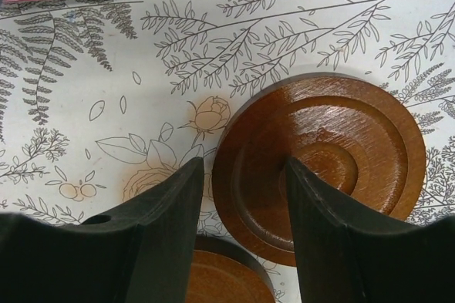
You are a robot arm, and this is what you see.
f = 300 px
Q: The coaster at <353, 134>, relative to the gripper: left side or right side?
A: Right
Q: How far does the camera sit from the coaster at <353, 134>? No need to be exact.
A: 147 mm
